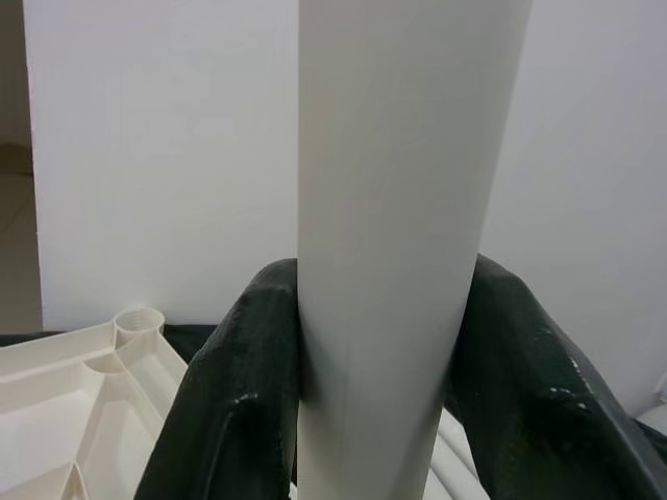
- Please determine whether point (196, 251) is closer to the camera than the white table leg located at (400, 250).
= No
